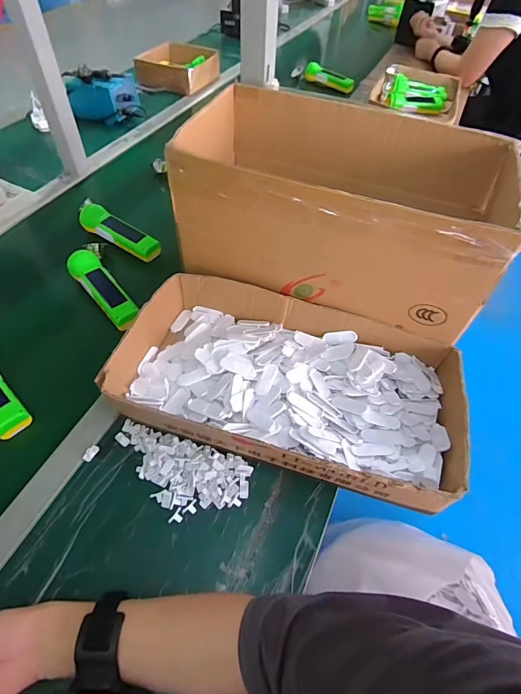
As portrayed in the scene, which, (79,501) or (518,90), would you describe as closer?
(79,501)

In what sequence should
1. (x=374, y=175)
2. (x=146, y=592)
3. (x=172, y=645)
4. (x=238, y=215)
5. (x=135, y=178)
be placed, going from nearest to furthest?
(x=172, y=645), (x=146, y=592), (x=238, y=215), (x=374, y=175), (x=135, y=178)

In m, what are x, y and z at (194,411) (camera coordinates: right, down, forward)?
(-0.084, 0.083, 0.484)

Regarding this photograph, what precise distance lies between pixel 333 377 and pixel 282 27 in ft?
5.995

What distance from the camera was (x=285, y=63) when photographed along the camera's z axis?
1.737 m

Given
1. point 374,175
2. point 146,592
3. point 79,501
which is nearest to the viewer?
point 146,592

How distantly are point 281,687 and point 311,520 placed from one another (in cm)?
16.9

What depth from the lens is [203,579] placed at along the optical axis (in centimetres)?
40.6

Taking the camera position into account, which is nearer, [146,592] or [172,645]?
[172,645]

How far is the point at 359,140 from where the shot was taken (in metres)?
0.558

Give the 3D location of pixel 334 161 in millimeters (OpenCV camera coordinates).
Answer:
(117, -293, 601)

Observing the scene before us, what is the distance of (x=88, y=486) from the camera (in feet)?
1.484

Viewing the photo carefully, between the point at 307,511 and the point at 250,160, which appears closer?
the point at 307,511

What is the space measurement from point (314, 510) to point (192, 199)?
0.415 meters

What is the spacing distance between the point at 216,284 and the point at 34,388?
0.357 metres

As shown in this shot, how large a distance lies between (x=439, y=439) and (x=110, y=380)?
1.338 feet

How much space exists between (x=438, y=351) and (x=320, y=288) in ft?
0.608

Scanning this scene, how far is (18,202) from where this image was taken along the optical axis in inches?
31.11

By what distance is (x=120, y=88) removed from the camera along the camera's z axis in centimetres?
98.2

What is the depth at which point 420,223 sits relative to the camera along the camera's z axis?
0.414m

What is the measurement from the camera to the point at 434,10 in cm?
143.2

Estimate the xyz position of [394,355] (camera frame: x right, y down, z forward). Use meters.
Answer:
(0.194, 0.012, 0.554)

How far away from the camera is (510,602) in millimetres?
1236
